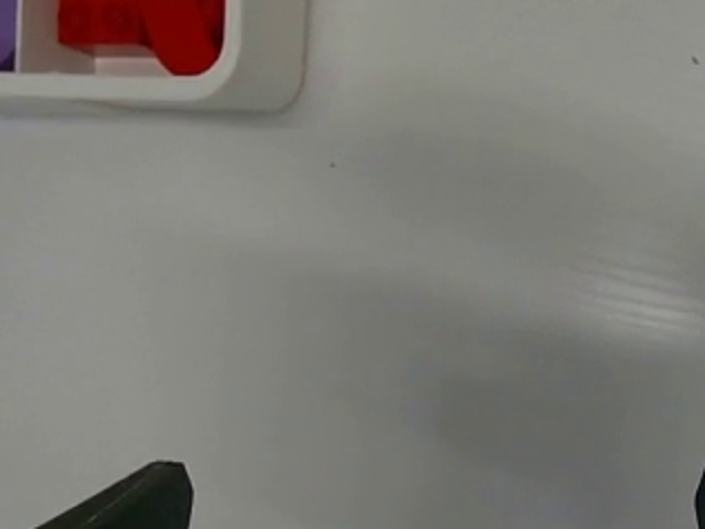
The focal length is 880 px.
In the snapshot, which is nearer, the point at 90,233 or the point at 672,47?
the point at 672,47

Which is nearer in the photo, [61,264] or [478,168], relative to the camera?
[478,168]

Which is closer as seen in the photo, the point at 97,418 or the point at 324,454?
the point at 324,454

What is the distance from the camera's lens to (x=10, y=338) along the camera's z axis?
350 mm

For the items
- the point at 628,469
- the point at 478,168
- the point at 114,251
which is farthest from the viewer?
the point at 114,251

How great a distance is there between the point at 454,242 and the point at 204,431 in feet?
0.372

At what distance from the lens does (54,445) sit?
13.43 inches

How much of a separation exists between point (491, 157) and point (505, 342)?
2.31 inches

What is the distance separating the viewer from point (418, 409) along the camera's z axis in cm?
28.6

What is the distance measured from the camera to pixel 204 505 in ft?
1.035

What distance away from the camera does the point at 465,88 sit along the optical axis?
0.929 feet

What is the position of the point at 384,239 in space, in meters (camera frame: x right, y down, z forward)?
(0.011, -0.008, 0.292)

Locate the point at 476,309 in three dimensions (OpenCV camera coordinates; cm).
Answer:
(4.0, 1.5, 27.9)

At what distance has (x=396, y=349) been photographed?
289 mm

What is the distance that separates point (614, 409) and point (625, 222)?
0.057 metres

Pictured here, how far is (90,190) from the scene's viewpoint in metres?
0.337

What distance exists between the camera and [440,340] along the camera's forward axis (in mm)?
283

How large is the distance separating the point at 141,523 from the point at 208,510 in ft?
0.640

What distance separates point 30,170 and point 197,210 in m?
0.073

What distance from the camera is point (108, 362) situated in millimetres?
333

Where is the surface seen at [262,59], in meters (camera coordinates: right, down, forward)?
(-0.025, -0.059, 0.268)

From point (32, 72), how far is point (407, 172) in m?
0.125

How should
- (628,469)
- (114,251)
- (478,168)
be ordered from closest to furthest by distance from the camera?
(628,469) < (478,168) < (114,251)
